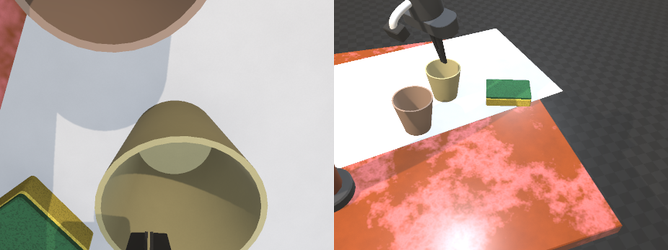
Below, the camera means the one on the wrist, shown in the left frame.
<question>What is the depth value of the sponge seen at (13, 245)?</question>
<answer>Approximately 9in</answer>
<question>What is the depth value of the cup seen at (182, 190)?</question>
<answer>Approximately 9in</answer>
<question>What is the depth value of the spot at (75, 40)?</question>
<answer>Approximately 5in</answer>
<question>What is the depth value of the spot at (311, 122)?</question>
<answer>Approximately 9in</answer>
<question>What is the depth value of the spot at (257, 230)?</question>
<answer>Approximately 7in</answer>
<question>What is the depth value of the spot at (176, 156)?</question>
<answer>Approximately 9in</answer>
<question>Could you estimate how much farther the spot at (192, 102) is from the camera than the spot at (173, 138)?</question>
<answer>Approximately 3in</answer>
